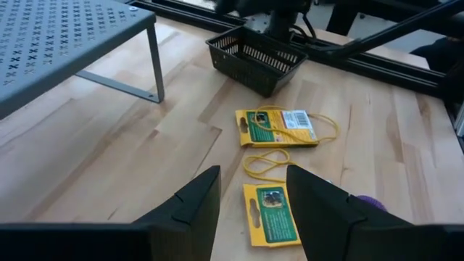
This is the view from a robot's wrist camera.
**wrist cam: the perforated stand at (60, 32) above or below the jaws' center line, how far
(in inches) No need to be exact.**
Just 3 inches up.

**Is my end effector aligned on the black basket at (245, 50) inside 0.9 inches?**
no

**Looking down the gripper's axis, how far ahead of the tips is the perforated stand at (60, 32) in inches? No need to be exact.**
About 6 inches along the axis.

**How far away does the black basket sit from the point where this was shot in inches? No need to be exact.**
19 inches.

**left or right for the perforated stand at (60, 32)**
Should be left.

